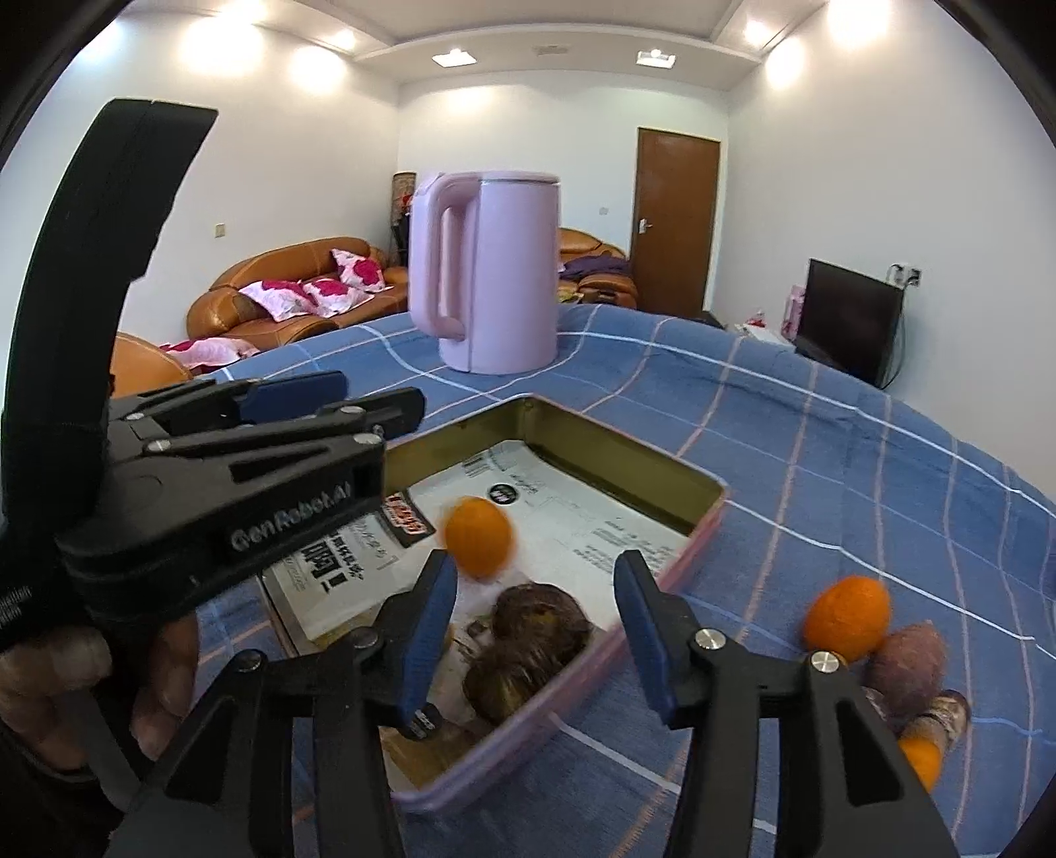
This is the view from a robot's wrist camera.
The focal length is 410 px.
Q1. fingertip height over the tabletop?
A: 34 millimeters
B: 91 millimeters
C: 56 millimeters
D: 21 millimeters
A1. C

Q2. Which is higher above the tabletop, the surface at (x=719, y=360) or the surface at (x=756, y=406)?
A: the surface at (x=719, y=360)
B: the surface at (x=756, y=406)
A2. A

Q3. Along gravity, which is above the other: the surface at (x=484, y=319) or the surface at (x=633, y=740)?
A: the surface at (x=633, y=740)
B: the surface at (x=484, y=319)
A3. B

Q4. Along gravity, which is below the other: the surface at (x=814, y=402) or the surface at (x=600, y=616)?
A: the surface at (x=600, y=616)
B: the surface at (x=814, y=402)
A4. A

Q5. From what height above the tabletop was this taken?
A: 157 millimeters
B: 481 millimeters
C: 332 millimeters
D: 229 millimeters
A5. A

